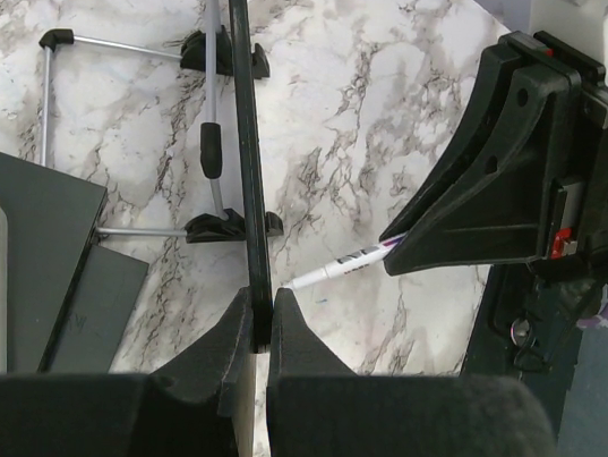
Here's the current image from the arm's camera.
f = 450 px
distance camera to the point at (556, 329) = 44.0 centimeters
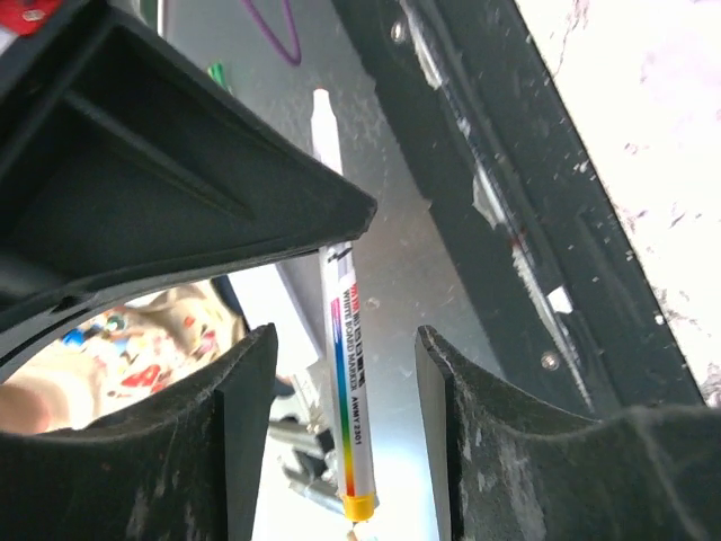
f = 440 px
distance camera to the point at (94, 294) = 10.0 centimeters
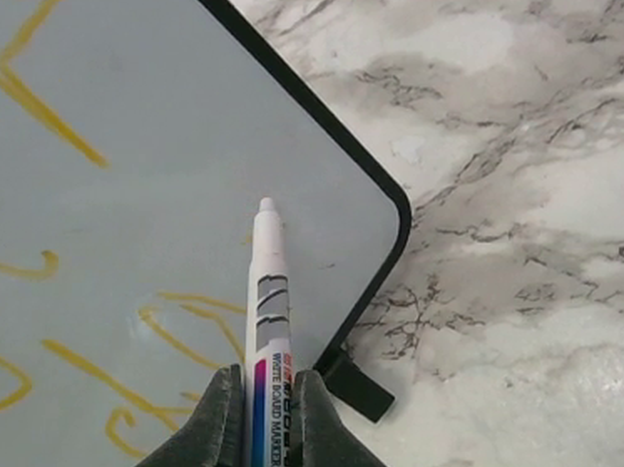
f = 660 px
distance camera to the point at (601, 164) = 25.8 centimeters
